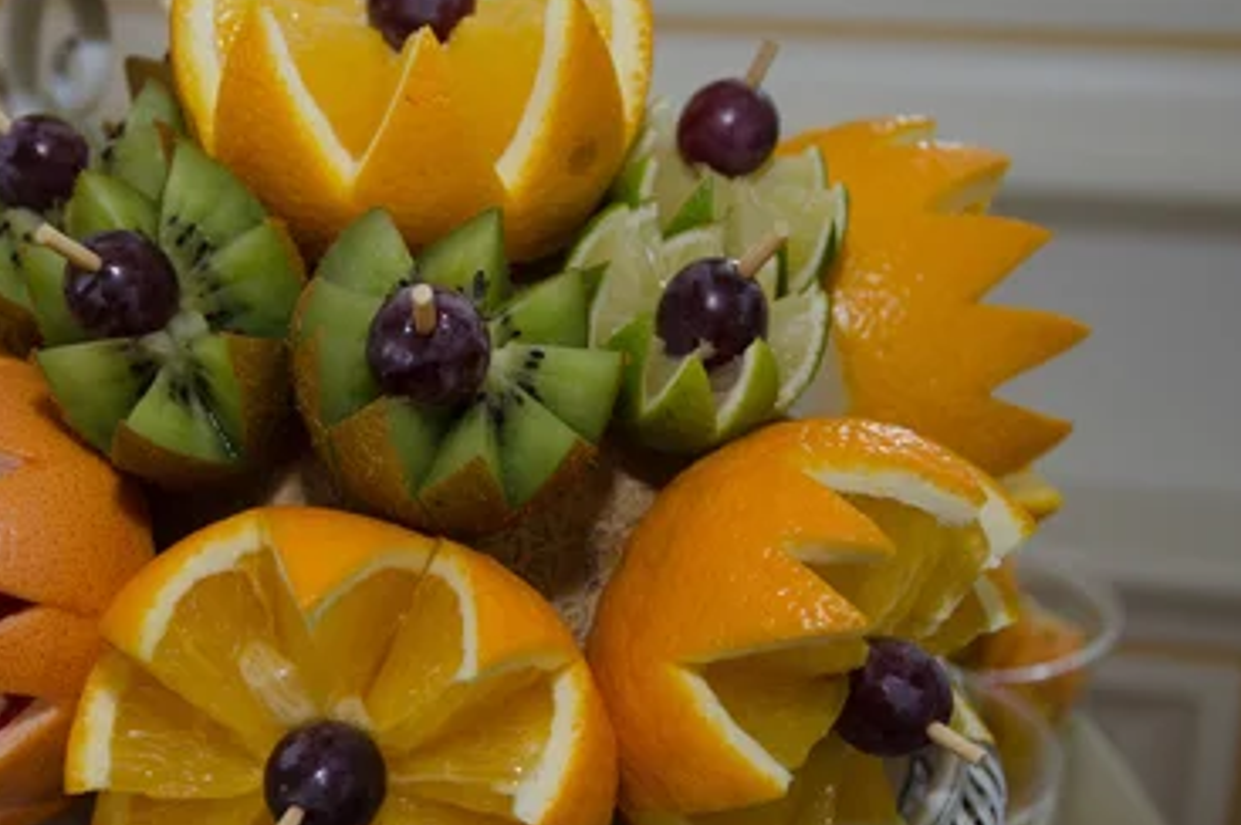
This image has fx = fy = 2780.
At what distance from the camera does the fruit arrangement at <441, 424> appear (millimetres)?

421mm or so.

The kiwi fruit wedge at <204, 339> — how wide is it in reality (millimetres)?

I'd say 54mm.

